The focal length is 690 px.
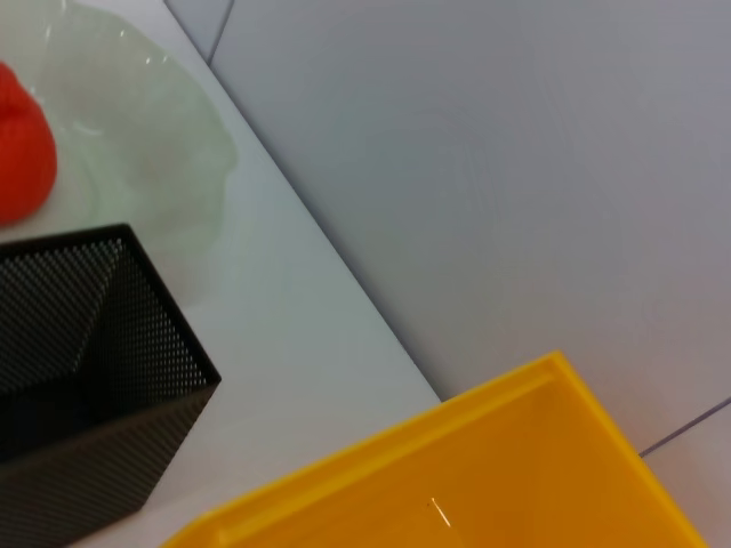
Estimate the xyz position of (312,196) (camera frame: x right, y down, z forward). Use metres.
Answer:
(-0.043, -0.056, 0.486)

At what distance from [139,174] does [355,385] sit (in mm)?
180

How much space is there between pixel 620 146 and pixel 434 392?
0.191 metres

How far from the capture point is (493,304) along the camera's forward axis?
39.3 centimetres

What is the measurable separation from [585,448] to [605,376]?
2.25 inches

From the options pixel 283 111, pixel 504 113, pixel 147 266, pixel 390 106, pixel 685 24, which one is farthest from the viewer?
pixel 283 111

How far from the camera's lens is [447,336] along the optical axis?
0.425 metres

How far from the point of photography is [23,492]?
8.27 inches

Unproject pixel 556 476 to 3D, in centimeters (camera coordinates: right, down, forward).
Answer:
(8.4, 9.2, 31.9)

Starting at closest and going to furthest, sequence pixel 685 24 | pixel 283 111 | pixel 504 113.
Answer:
pixel 685 24
pixel 504 113
pixel 283 111

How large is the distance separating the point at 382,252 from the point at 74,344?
0.682ft

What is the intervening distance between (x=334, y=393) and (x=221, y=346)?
0.227ft

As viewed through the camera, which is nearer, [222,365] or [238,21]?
[222,365]

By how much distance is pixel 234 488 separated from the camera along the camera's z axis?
330 millimetres

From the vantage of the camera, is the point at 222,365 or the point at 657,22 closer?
the point at 657,22

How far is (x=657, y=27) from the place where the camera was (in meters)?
0.302

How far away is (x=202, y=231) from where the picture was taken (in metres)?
0.356

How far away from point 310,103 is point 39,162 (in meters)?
0.182

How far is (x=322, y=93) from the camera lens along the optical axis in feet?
1.496

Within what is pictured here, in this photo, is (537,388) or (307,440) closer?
(537,388)

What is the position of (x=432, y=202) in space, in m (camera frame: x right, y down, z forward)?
(0.035, -0.043, 0.409)

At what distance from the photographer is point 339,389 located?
39.8 centimetres

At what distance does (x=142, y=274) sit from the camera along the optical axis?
9.97 inches
